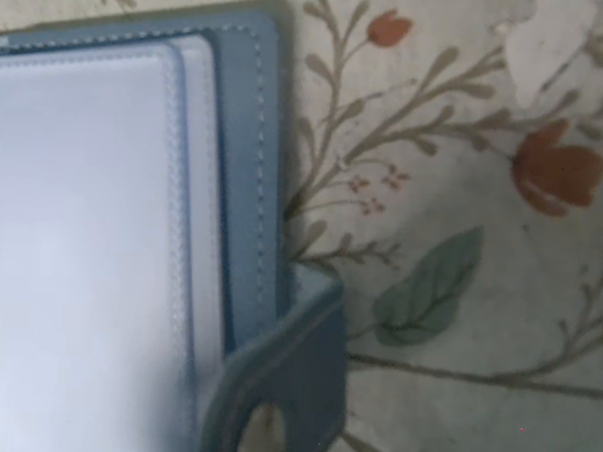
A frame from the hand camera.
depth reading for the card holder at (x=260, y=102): 9.6 centimetres
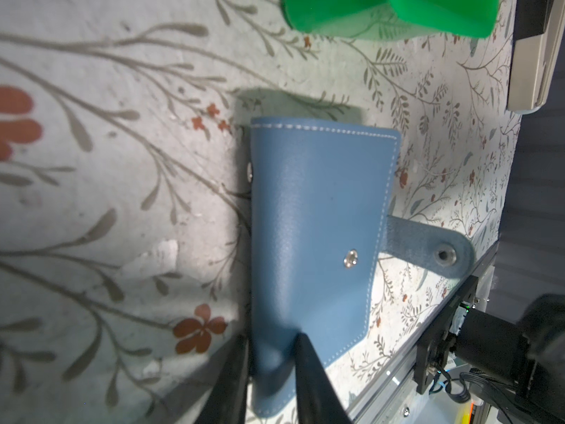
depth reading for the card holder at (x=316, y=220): 8.5 centimetres
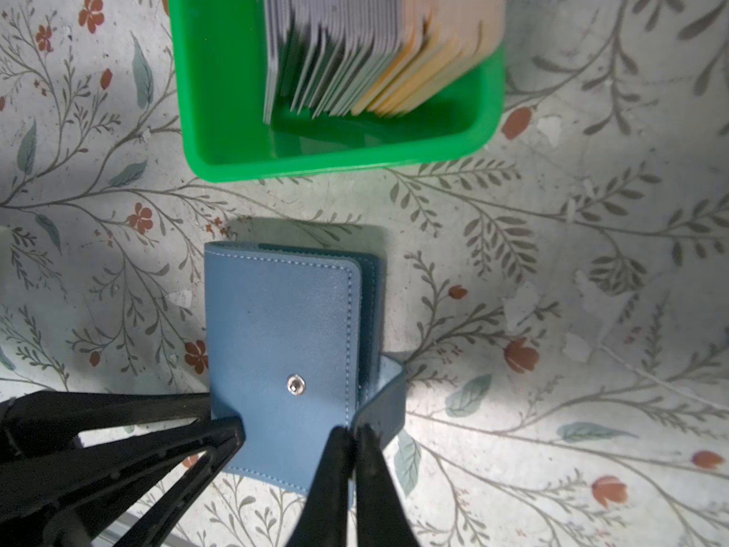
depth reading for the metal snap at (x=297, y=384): 13.0 centimetres
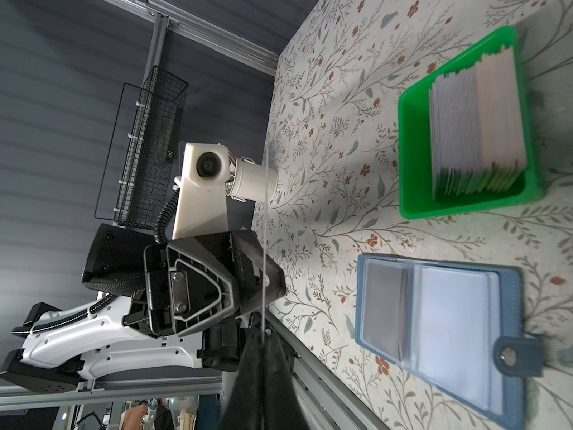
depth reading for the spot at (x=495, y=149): 18.1 centimetres
